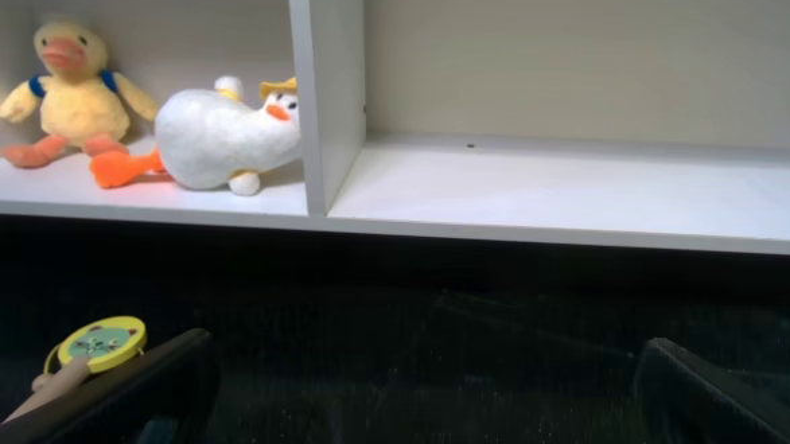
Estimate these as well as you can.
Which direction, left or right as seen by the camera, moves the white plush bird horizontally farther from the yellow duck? Right
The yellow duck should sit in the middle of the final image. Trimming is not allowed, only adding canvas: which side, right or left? Left
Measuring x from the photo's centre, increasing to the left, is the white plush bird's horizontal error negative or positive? Positive
